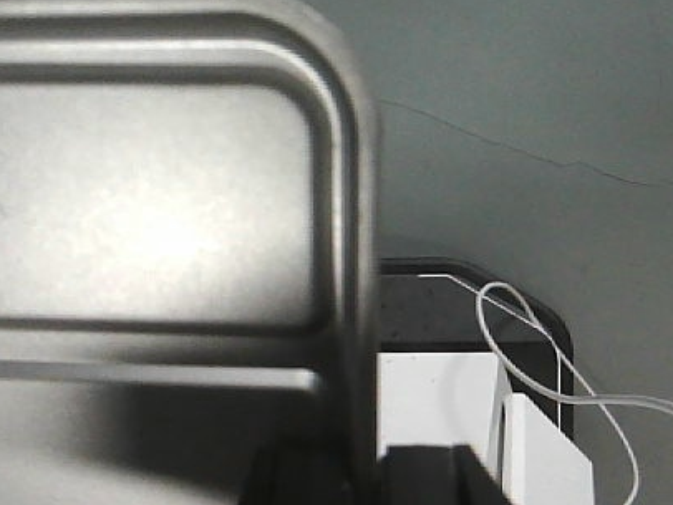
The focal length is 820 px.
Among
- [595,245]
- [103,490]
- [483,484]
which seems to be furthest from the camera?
[595,245]

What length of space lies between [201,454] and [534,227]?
897 mm

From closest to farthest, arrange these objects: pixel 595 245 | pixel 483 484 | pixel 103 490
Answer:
pixel 483 484 → pixel 103 490 → pixel 595 245

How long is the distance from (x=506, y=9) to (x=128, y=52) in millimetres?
881

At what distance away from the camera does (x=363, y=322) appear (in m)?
0.119

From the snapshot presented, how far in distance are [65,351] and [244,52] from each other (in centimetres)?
5.4

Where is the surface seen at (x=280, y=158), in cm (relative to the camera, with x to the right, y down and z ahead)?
(-0.8, -1.4, 11.9)

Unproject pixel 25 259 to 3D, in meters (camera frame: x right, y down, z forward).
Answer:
(-0.047, 0.001, 0.127)

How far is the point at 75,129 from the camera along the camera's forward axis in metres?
0.123

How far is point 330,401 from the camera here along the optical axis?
0.122 meters

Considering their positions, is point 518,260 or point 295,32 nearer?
point 295,32

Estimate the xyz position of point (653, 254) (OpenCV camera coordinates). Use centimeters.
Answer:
(36.5, 0.2, 93.9)

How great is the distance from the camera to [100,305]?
0.126 metres

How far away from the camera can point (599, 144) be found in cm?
93.7

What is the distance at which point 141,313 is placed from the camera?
0.126 metres

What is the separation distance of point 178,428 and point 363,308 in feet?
0.119

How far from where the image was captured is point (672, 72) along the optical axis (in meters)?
0.899

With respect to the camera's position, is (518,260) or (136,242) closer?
(136,242)

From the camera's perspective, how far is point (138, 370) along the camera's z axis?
0.419 ft

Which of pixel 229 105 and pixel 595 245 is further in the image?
pixel 595 245

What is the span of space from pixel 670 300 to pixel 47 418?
43.01 inches

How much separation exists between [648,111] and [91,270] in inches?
35.12

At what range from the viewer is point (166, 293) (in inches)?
4.91
